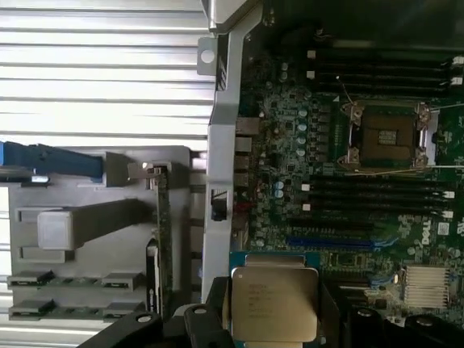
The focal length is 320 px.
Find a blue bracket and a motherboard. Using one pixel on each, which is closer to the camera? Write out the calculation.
Blue bracket: at (43, 159), depth ≈ 24.4 cm
Motherboard: at (371, 169), depth ≈ 34.2 cm
Comparison: 24.4 < 34.2
Closer to the camera: blue bracket
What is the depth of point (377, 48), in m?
0.334
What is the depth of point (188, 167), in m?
0.367
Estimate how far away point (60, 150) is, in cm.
26.8
